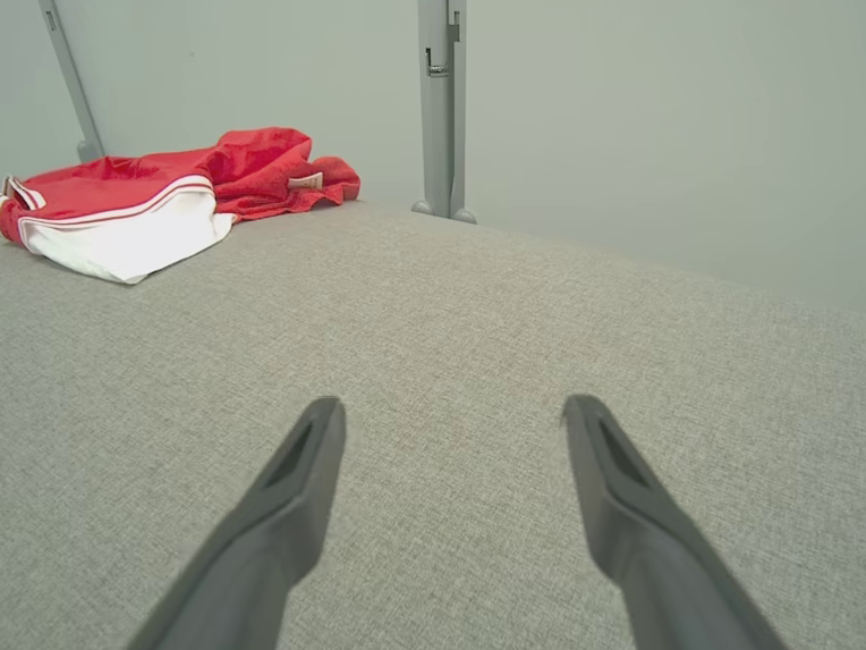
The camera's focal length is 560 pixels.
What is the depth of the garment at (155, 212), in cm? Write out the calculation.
Physical size: about 29.0 cm
Opposite edges: (13, 241), (355, 173)
Apparent size = sqrt((355 - 13)^2 + (241 - 173)^2) = 349 px
Depth = focal length * physical size / apparent size = 560 * 29.0 / 349 = 46.5 cm
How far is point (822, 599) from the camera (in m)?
0.183
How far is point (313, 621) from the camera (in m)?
0.188
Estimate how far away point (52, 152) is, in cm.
123.2
